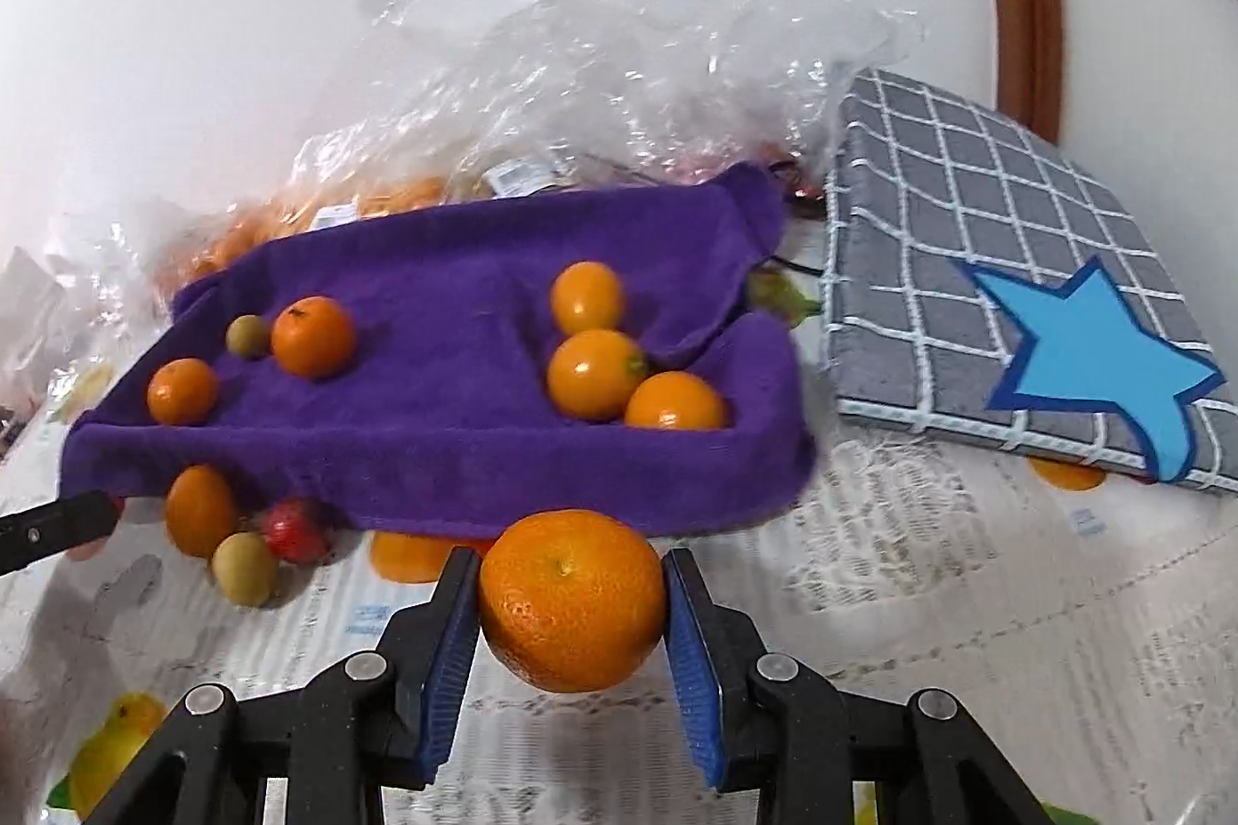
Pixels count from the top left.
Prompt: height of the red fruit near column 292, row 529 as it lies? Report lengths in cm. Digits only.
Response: 2.0

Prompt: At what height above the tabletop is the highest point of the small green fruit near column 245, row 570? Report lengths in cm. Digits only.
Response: 2.1

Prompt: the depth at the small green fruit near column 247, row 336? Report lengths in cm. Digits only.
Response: 27.5

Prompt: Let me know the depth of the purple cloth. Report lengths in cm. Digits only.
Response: 21.6

